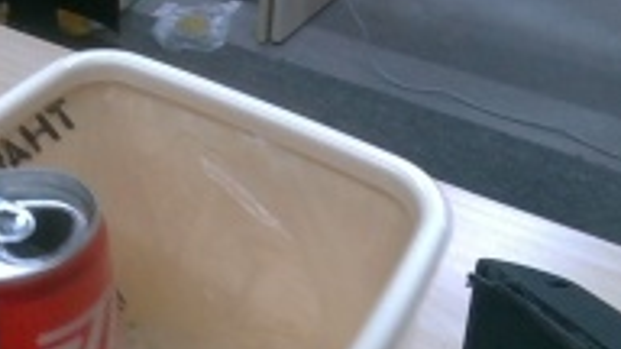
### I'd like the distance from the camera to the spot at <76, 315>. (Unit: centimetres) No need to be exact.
About 19 cm.

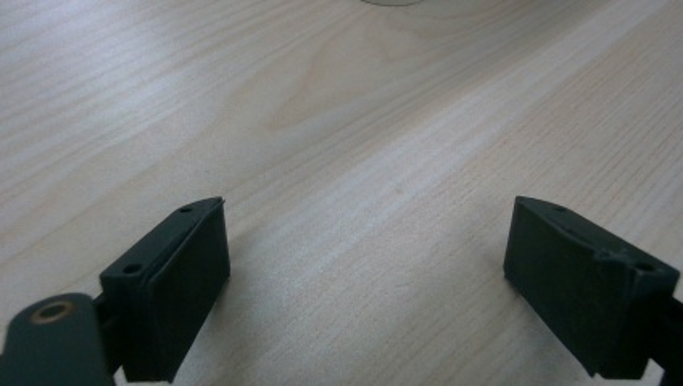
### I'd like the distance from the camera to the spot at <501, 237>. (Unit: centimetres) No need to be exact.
About 11 cm.

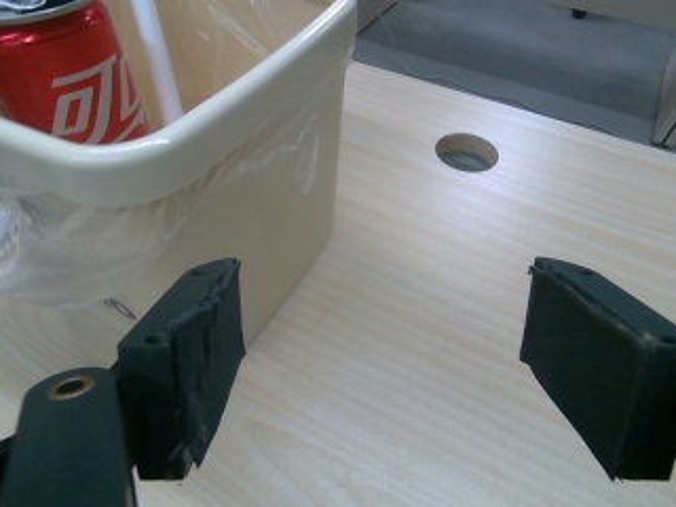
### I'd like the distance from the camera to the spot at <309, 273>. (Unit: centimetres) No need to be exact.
About 29 cm.

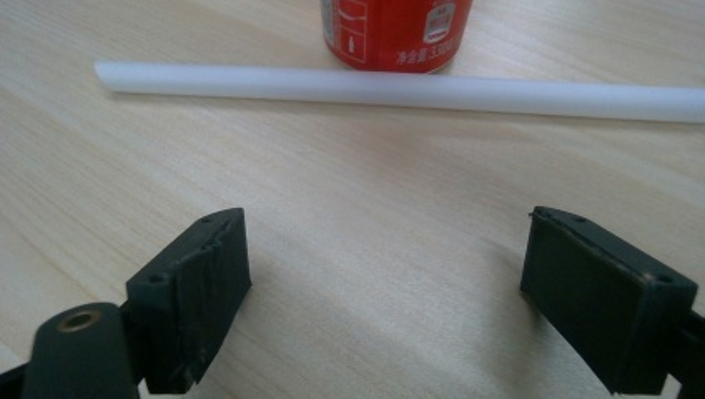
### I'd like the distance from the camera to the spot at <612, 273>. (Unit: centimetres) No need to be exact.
About 6 cm.

